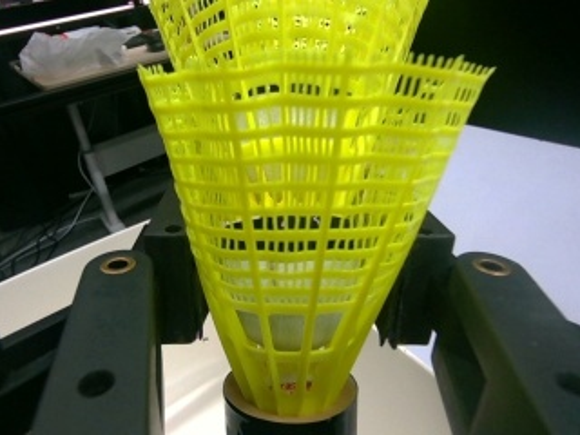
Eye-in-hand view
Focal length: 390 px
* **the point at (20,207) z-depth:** 5 feet.
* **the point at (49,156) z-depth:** 5 feet.
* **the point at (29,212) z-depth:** 5 feet.
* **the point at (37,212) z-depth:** 5 feet.
